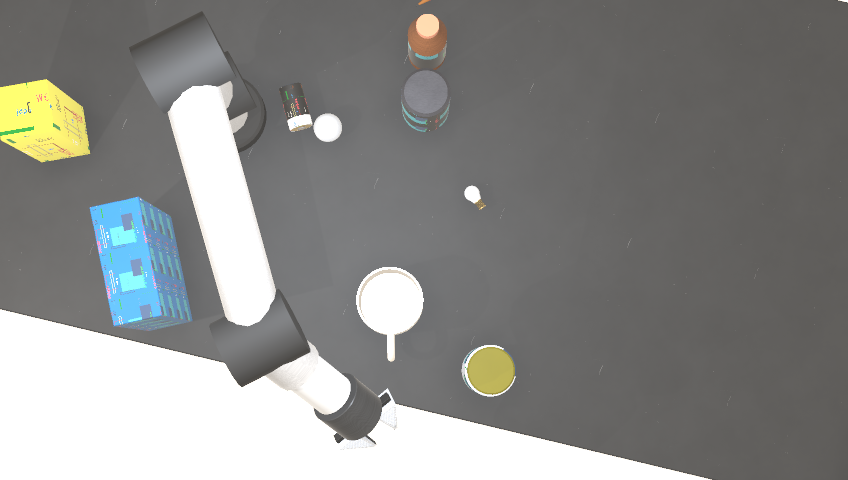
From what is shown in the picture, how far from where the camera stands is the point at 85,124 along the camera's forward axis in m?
1.906

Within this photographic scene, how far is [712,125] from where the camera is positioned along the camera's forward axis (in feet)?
6.270

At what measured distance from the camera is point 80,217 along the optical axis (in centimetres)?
189.5

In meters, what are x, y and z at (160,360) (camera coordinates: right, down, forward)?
(-0.504, 0.231, 2.585)

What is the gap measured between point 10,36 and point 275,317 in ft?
2.250

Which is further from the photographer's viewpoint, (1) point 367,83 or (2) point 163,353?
(2) point 163,353

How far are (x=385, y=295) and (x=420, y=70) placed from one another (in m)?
0.319

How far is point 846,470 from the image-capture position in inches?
73.50

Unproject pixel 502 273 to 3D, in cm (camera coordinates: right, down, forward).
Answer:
(11.0, 4.7, 189.0)

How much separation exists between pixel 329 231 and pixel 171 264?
0.227 m

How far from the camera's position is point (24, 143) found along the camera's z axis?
5.771 feet

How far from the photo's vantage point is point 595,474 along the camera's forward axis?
8.427 ft

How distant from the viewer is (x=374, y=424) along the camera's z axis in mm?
1662

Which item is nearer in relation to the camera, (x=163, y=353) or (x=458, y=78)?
(x=458, y=78)

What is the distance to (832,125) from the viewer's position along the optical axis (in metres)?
1.912

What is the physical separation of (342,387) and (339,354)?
0.824ft
